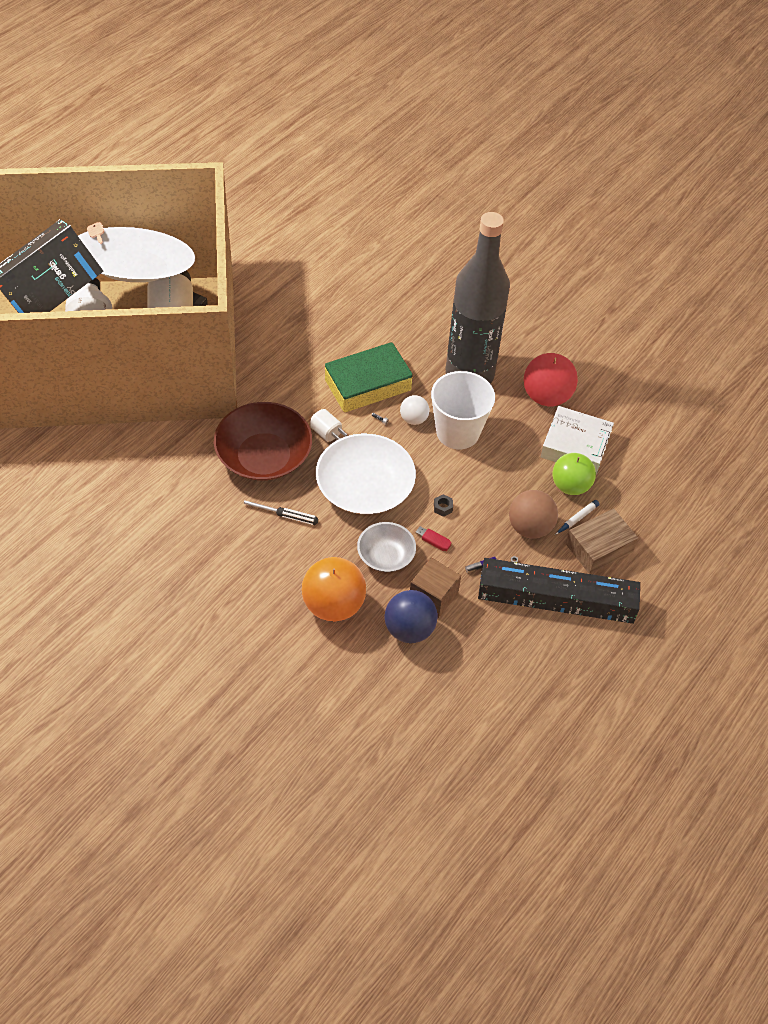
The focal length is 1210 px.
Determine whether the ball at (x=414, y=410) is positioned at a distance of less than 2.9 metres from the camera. yep
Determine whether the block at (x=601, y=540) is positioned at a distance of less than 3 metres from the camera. yep
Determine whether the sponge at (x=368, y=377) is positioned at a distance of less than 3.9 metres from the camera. yep
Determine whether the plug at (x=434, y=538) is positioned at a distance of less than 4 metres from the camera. yep
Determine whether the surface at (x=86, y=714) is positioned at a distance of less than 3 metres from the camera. yep
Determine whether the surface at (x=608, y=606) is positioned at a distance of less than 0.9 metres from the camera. nope
